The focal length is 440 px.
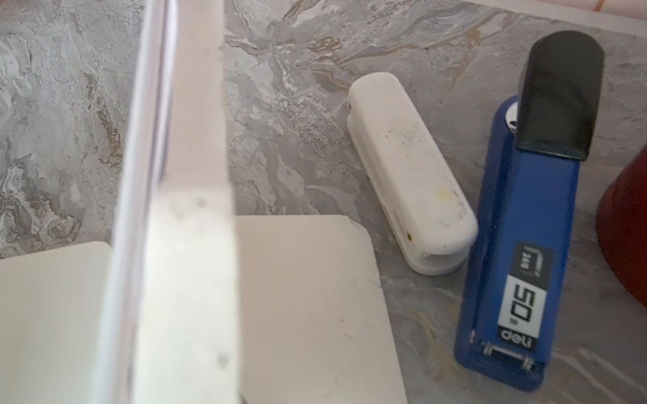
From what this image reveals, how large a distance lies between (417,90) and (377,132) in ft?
0.246

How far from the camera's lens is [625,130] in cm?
29.3

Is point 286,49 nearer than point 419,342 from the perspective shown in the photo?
No

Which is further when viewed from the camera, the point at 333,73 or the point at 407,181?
the point at 333,73

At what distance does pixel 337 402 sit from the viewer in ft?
0.764

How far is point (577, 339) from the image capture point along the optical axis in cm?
24.5

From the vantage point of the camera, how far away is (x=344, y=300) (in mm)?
255

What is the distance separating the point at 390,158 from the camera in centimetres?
25.1

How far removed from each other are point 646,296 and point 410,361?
0.100 meters

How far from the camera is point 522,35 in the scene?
33.1 cm

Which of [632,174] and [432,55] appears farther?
[432,55]

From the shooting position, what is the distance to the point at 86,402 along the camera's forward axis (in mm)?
231

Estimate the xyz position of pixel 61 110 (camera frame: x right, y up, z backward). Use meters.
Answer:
(-0.231, 0.076, -0.342)

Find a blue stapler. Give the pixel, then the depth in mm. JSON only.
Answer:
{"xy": [529, 223], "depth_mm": 223}

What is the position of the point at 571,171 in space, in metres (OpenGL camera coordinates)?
(0.099, 0.014, -0.229)

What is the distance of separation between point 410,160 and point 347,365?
10.2cm

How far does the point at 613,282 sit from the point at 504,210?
0.216 ft

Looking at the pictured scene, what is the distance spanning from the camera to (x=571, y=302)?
25.3cm
